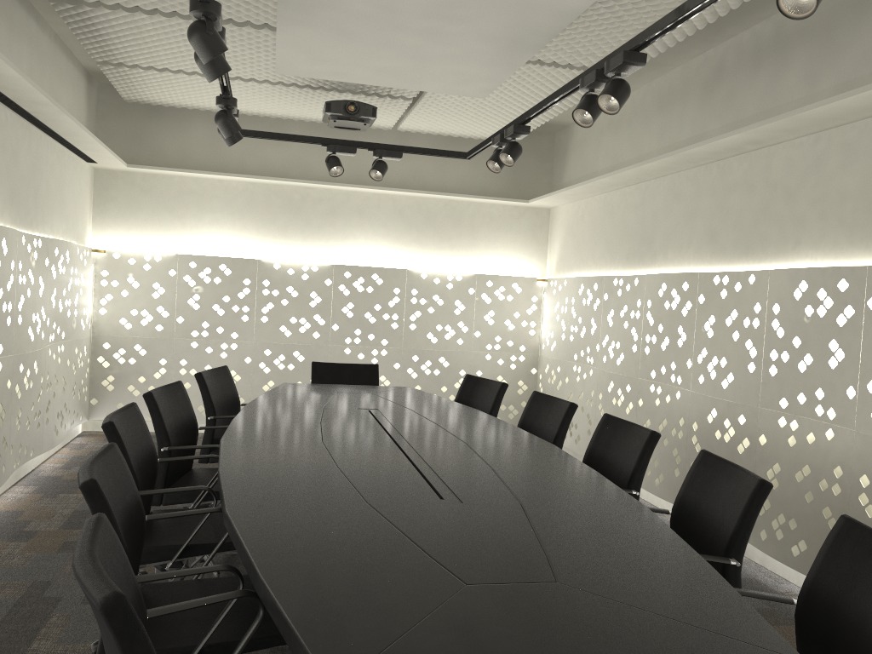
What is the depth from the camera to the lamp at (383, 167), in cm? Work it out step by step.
Edge pixels: (373, 154), (402, 154)
True size across the line of sight ≈ 18.3 cm
Size in the image = 402 - 373 = 29 px
Focal length ≈ 760 px
Distance from the camera = focal length * true size / size in the image = 760 * 18.3 / 29 = 479.6 cm
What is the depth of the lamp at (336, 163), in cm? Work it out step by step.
Edge pixels: (337, 145), (337, 177)
True size across the line of sight ≈ 19.1 cm
Size in the image = 177 - 145 = 32 px
Distance from the camera = focal length * true size / size in the image = 760 * 19.1 / 32 = 453.6 cm
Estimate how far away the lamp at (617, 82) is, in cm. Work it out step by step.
Edge pixels: (635, 51), (603, 112)
True size across the line of sight ≈ 24.5 cm
Size in the image = sqrt((635 - 603)^2 + (112 - 51)^2) = 69 px
Distance from the camera = focal length * true size / size in the image = 760 * 24.5 / 69 = 269.9 cm
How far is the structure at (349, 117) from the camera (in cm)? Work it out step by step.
Edge pixels: (323, 112), (376, 117)
True size across the line of sight ≈ 34.5 cm
Size in the image = sqrt((376 - 323)^2 + (117 - 112)^2) = 53 px
Distance from the camera = focal length * true size / size in the image = 760 * 34.5 / 53 = 494.7 cm
